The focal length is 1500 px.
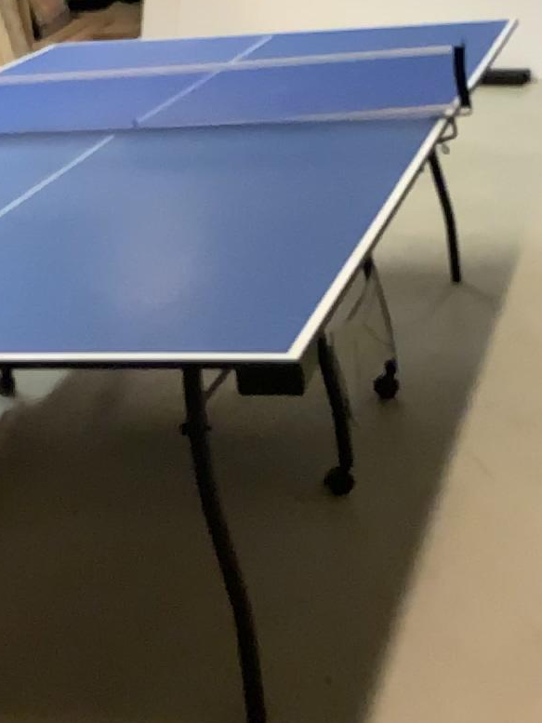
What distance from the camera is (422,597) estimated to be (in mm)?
2821

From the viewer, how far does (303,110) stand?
3.19 meters

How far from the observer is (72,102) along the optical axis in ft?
11.0

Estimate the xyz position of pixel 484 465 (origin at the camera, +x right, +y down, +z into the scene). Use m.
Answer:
(0.47, 0.23, 3.30)

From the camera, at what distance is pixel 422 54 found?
3.34m

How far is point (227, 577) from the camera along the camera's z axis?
2.52 m

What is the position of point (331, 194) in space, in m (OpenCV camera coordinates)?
(0.11, -0.30, 2.62)

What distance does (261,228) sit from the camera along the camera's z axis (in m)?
2.49

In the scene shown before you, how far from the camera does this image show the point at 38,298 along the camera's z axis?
7.50 ft

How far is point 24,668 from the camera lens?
2.75 m

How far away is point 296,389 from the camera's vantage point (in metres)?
3.58
